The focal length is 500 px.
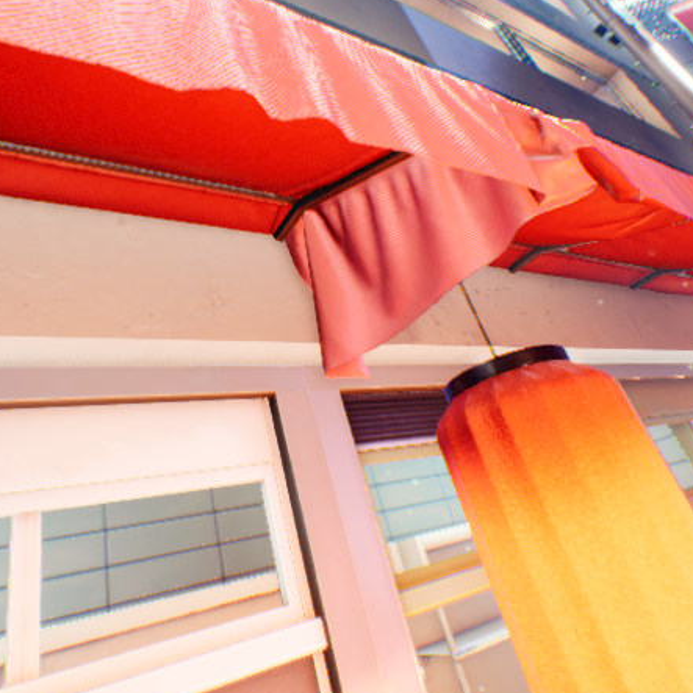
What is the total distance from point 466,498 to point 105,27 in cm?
117

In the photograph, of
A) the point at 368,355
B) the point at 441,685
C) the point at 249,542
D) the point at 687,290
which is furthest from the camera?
the point at 687,290

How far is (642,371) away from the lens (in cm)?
338

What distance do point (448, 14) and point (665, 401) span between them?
18.1 ft

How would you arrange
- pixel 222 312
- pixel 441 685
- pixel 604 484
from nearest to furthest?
1. pixel 604 484
2. pixel 222 312
3. pixel 441 685

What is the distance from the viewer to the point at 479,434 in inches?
46.9

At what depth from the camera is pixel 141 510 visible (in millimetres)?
3075

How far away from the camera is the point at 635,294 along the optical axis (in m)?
3.66

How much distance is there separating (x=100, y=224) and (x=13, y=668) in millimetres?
1188

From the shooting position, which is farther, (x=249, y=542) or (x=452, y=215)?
(x=249, y=542)

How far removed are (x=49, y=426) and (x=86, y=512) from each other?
1.85 metres

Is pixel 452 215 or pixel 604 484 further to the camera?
pixel 452 215

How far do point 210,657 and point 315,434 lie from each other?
2.29 ft

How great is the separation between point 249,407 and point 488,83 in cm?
402

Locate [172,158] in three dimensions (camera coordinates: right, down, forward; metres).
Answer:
(-0.46, -0.50, 1.23)

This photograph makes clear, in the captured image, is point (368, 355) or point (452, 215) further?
point (368, 355)

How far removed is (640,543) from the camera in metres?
1.05

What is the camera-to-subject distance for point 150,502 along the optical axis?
3127 mm

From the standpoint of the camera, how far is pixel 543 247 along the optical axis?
2682 millimetres

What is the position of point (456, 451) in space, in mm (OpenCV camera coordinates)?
(249, 238, 1254)

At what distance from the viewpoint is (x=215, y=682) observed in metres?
1.31

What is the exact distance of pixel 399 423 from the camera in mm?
2101

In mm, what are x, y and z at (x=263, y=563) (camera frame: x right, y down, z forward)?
(-558, 1385, 3377)
